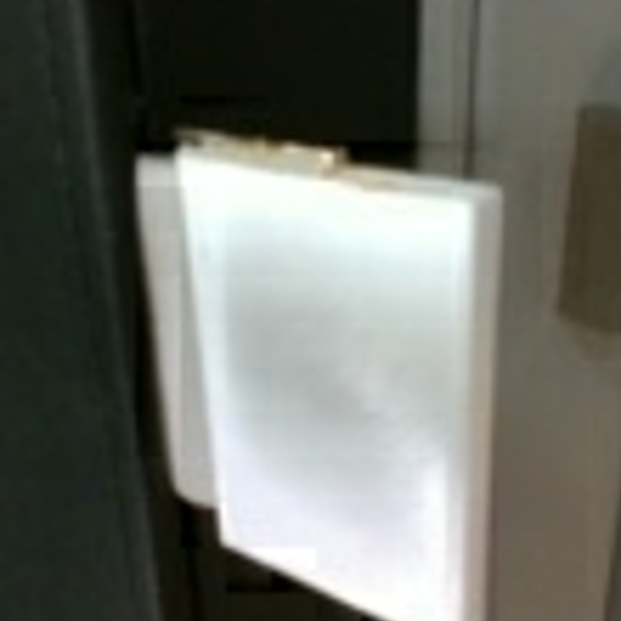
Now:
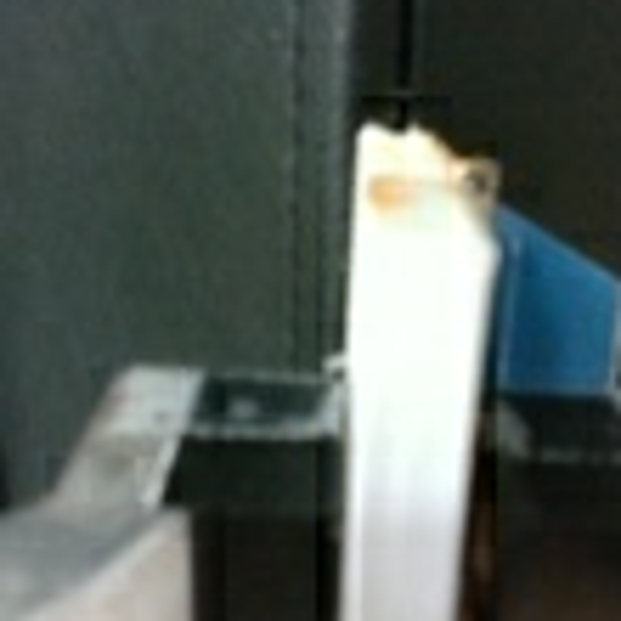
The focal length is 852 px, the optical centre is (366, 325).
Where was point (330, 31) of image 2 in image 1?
[73, 55]
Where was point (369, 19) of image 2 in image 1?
[101, 45]
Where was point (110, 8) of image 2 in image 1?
out of view
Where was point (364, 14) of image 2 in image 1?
[96, 41]
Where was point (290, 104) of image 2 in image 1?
[54, 113]
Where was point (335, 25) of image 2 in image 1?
[76, 50]
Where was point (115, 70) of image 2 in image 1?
out of view
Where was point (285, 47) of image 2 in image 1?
[43, 69]
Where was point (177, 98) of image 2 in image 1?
out of view
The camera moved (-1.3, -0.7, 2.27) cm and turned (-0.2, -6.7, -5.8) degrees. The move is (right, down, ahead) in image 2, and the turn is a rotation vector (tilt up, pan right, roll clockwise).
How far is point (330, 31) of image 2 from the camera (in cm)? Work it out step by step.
Same point in image 1: (73, 55)
Lens distortion: small
Without the rotation = (73, 55) rotated by (0.2, 6.7, 5.8) degrees = (208, 38)
Parallax in x = 208 - 330 = -122 px
Pixels from centre = 208 - 366 = -158 px
Depth = (focal length · move right - pixels from centre · move ahead) / parallax = (852 · (-1.3) - (-158) · 2.27) / (-122) = (-1107.6 - (-358.66)) / (-122) = -748.94 / (-122) = 6.1 cm
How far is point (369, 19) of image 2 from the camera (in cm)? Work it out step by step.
Same point in image 1: (101, 45)
Lens distortion: small
Without the rotation = (101, 45) rotated by (0.2, 6.7, 5.8) degrees = (235, 29)
Parallax in x = 235 - 369 = -134 px
Pixels from centre = 235 - 366 = -131 px
Depth = (focal length · move right - pixels from centre · move ahead) / parallax = (852 · (-1.3) - (-131) · 2.27) / (-134) = (-1107.6 - (-297.37)) / (-134) = -810.23 / (-134) = 6.0 cm
